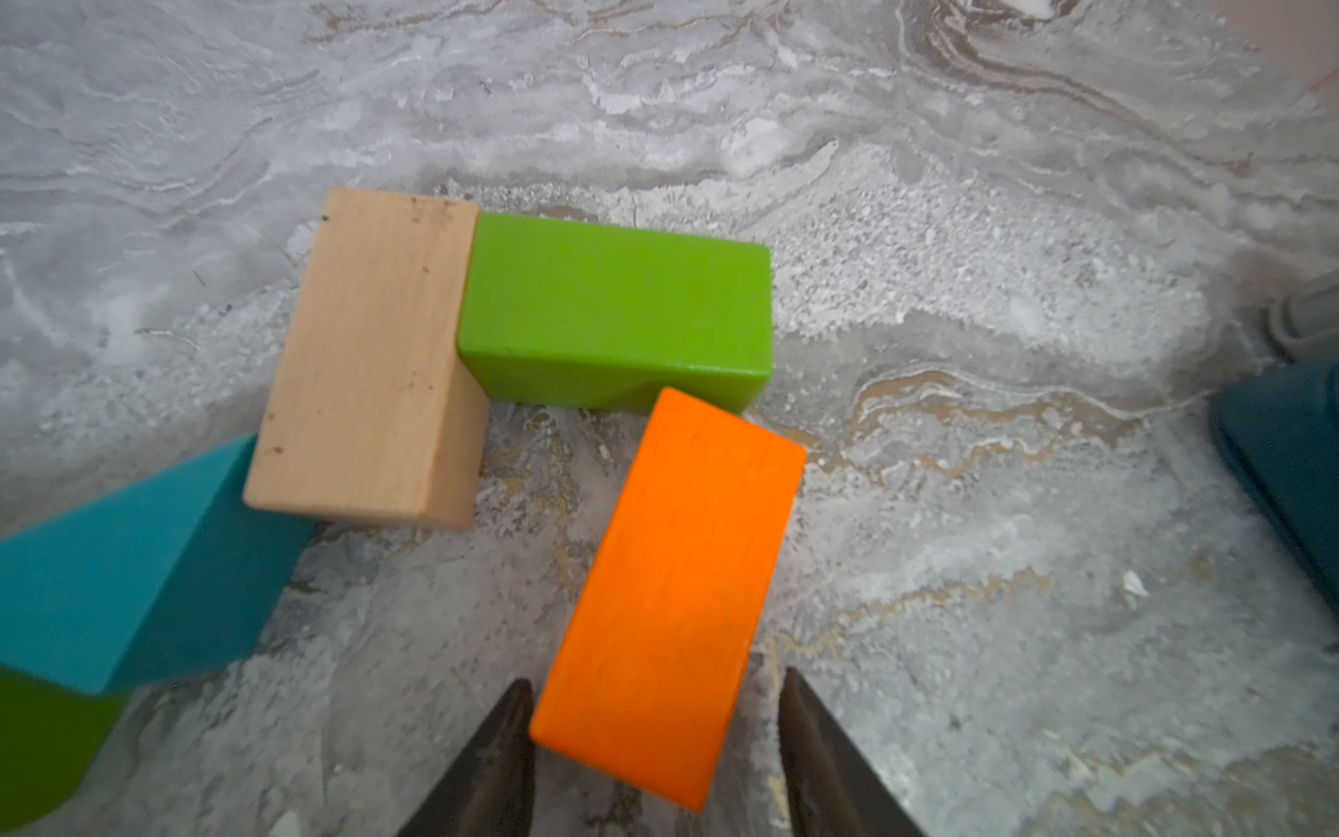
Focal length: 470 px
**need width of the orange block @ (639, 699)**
Roughly 2.9 centimetres.

